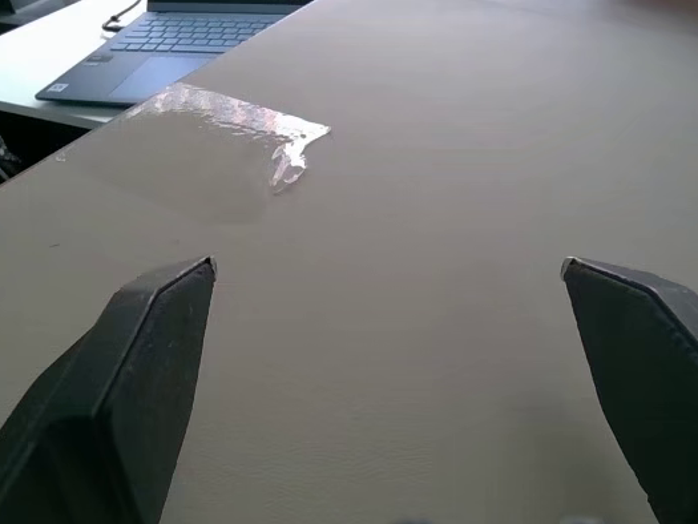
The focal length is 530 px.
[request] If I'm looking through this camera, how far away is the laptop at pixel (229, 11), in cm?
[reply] 59.6 cm.
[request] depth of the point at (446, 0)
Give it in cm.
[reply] 31.0 cm.
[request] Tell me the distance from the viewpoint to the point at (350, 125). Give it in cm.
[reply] 20.3 cm.
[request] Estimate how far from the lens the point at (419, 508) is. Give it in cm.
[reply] 9.9 cm.
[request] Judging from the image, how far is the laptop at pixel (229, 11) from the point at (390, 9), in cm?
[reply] 36.4 cm.
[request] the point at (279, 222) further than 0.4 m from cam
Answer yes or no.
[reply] No.
